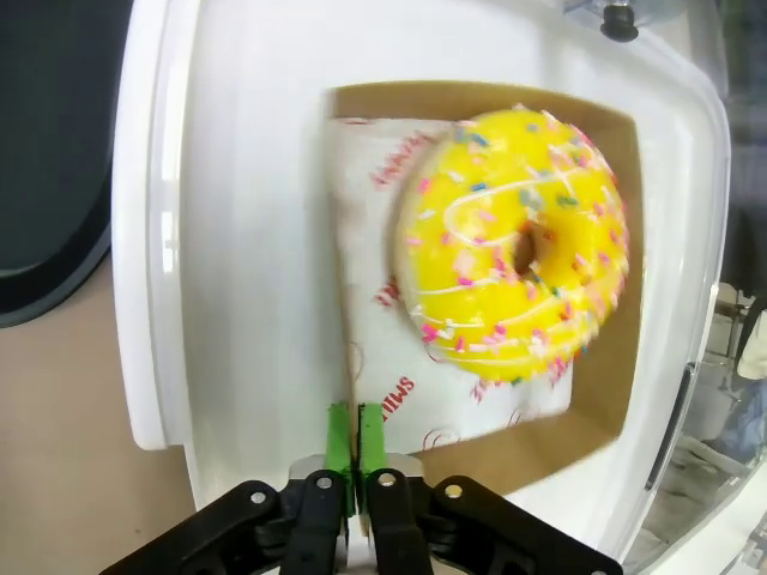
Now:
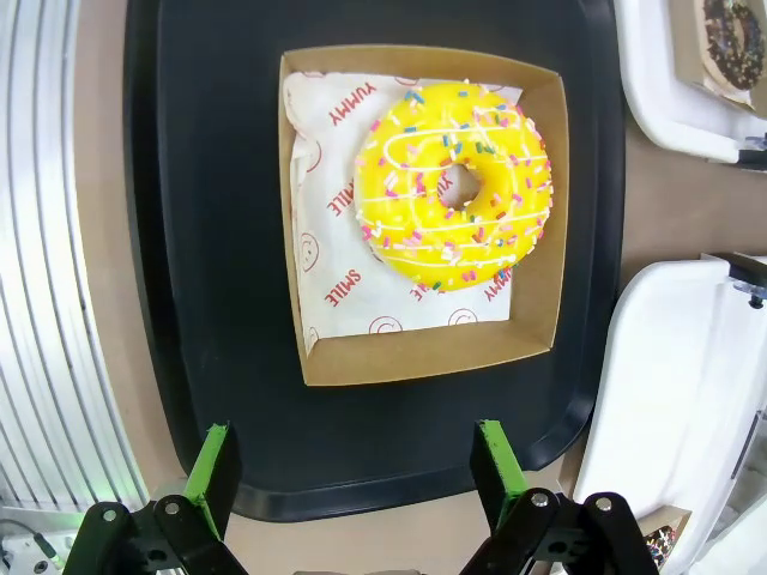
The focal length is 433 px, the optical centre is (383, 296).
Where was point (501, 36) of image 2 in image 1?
out of view
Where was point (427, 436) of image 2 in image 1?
out of view
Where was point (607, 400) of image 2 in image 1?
[138, 133]
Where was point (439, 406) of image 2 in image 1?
out of view
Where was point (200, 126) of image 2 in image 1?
out of view
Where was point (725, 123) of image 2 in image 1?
out of view
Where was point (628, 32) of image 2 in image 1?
out of view
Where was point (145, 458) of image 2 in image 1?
out of view
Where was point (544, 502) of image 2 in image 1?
on the gripper
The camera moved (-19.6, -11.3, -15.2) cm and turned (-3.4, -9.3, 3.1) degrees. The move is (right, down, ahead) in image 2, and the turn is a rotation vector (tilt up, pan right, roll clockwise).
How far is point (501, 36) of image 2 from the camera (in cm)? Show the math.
In image 1: out of view, so can't triangulate
Depth ≈ 20.1 cm
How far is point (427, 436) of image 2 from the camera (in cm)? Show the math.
In image 1: out of view, so can't triangulate
Depth ≈ 25.7 cm
